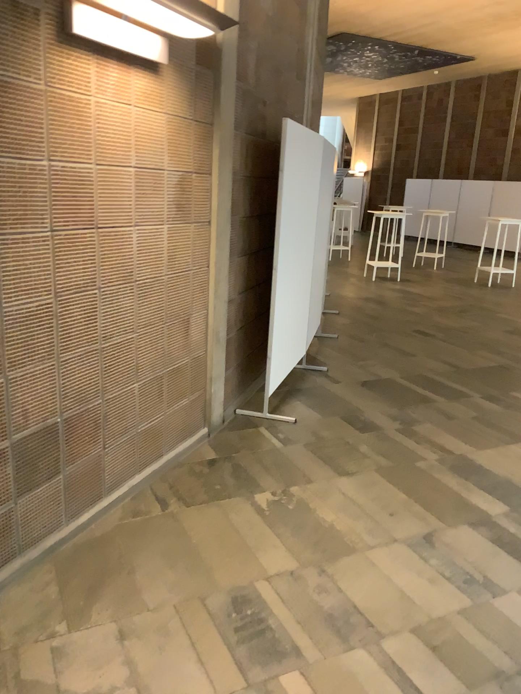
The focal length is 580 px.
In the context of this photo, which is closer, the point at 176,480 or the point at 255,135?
the point at 176,480

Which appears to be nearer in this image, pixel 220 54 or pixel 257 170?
pixel 220 54

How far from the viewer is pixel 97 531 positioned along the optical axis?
2.61 metres

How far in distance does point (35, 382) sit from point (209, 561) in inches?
40.4

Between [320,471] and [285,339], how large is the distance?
1.48 meters

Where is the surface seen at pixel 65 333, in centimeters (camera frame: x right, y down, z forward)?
(-79, -5, 232)

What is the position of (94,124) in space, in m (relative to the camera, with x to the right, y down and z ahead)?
(-0.66, -0.87, 2.28)

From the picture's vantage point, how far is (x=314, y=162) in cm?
422

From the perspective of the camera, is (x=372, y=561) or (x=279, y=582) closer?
(x=279, y=582)

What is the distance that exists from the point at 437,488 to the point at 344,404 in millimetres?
1266

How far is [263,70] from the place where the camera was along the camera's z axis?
3.82 meters

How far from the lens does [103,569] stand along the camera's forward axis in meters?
2.34

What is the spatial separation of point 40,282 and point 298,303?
2.73m

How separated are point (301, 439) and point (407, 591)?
1.46 m

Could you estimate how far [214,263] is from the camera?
3.42 meters

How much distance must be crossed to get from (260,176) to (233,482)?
219 centimetres

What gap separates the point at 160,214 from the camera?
110 inches

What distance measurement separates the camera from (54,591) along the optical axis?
221 centimetres

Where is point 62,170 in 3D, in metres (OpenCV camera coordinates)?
(-0.75, -0.65, 2.16)

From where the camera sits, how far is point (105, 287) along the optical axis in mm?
2508

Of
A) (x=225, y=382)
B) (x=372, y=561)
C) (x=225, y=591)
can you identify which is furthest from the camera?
(x=225, y=382)

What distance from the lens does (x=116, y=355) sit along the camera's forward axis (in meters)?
2.65

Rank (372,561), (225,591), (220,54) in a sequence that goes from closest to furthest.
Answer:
(225,591), (372,561), (220,54)
